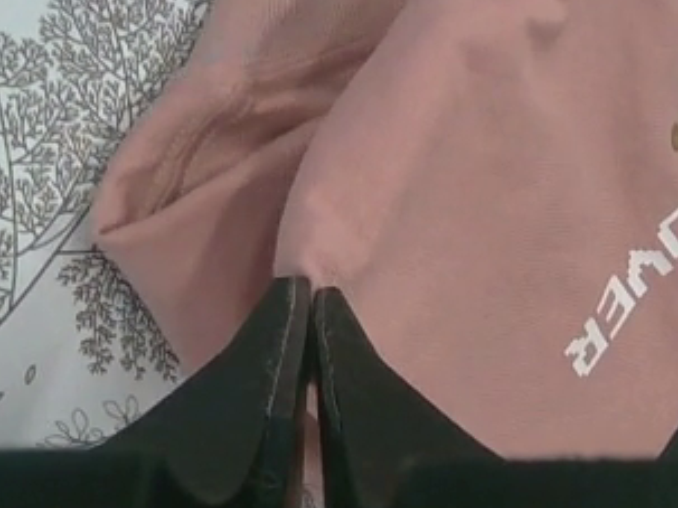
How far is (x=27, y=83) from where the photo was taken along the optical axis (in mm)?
182

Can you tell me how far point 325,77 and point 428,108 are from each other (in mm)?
45

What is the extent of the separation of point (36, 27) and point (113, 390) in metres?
0.08

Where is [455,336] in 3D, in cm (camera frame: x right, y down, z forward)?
(2.5, 1.8, 19.3)

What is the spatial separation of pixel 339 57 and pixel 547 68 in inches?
1.93

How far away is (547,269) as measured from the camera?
209 millimetres

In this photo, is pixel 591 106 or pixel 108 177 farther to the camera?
pixel 591 106

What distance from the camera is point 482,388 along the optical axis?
201 millimetres

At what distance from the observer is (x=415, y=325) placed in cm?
18.3

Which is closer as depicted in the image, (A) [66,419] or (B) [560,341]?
(A) [66,419]

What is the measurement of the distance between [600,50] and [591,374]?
0.08m

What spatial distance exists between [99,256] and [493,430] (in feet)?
0.32

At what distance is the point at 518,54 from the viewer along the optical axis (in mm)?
186

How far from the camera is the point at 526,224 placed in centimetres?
20.1

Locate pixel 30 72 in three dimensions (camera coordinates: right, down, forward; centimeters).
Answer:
(-6.6, -3.8, 18.2)

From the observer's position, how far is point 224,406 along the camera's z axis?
0.09m

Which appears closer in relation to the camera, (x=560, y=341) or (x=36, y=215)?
(x=36, y=215)

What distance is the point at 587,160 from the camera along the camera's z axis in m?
0.21

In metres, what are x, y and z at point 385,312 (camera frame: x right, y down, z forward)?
(0.009, 0.011, 0.174)

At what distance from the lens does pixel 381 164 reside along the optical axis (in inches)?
6.47
